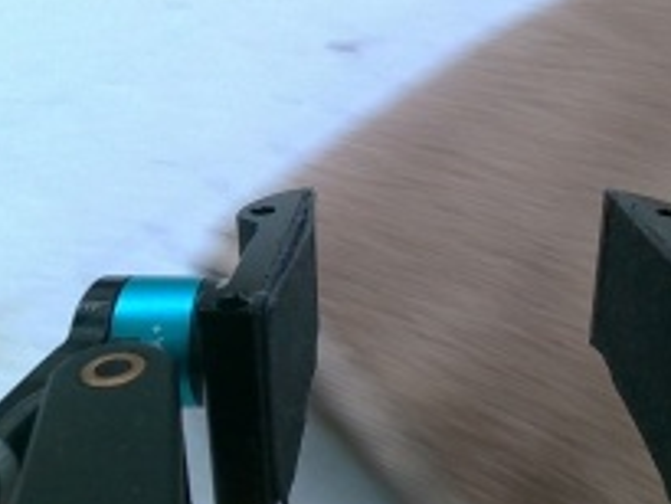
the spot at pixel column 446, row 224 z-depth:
174 millimetres.
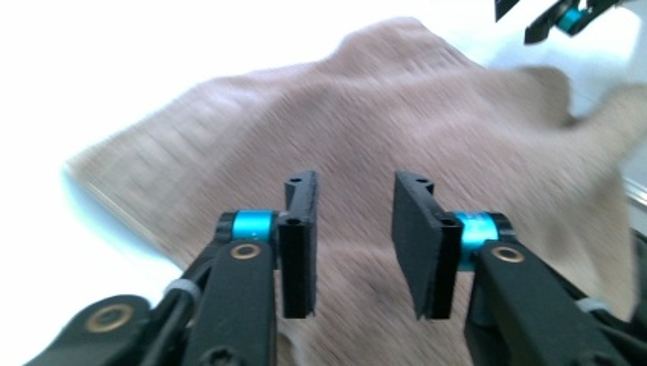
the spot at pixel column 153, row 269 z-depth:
180 millimetres.
